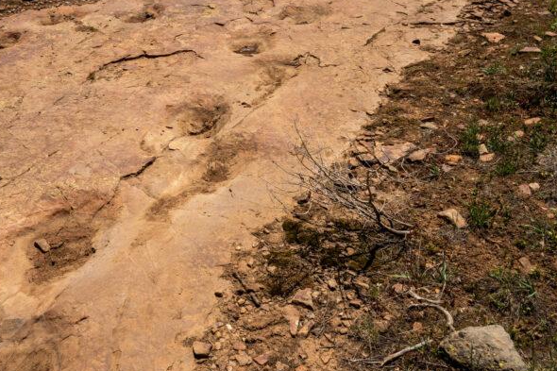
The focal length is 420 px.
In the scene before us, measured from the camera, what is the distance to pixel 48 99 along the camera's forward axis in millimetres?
3675

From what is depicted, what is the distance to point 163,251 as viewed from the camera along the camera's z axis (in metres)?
2.58

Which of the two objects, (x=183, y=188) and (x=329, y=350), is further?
(x=183, y=188)

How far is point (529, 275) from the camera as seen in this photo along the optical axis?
96.3 inches

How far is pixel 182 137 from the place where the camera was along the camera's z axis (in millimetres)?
3458

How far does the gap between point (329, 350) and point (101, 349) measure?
112 cm

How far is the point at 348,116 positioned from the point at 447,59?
1.60 meters

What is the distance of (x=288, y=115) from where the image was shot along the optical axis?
12.0 feet

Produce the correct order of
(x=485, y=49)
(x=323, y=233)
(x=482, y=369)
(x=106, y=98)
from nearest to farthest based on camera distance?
(x=482, y=369) < (x=323, y=233) < (x=106, y=98) < (x=485, y=49)

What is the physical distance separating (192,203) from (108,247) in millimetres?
621

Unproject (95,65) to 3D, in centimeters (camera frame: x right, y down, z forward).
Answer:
(-193, -126, 415)

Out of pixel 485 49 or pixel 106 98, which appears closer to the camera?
pixel 106 98

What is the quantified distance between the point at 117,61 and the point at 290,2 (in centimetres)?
259

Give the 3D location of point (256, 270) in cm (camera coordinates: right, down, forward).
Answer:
(-14, 48, 253)

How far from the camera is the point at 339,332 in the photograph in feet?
7.42

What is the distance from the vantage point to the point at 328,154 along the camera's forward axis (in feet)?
10.9

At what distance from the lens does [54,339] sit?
2.16 metres

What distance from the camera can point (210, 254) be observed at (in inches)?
102

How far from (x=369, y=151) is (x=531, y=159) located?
1.12 meters

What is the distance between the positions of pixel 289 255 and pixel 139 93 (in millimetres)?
2229

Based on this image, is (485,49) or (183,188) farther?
(485,49)

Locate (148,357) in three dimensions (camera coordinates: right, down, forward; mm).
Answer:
(-644, 825, 2125)

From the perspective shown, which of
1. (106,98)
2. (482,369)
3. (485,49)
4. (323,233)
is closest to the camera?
(482,369)
